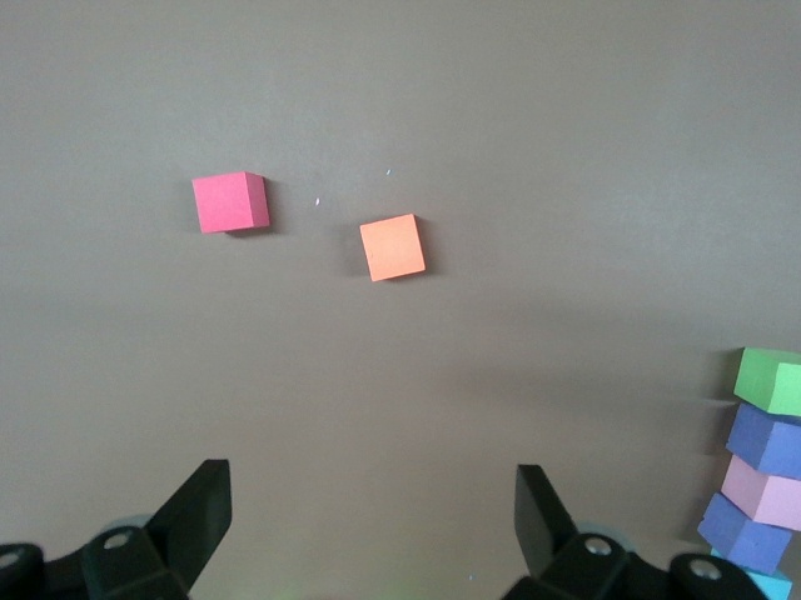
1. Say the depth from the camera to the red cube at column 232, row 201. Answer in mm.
518 millimeters.
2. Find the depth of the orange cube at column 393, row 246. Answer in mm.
520 millimeters, roughly.
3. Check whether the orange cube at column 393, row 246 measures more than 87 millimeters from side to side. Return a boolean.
False
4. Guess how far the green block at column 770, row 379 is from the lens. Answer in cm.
It's 54 centimeters away.
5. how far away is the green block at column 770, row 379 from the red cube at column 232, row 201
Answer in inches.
roughly 25 inches
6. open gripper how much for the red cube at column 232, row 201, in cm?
Approximately 8 centimeters.
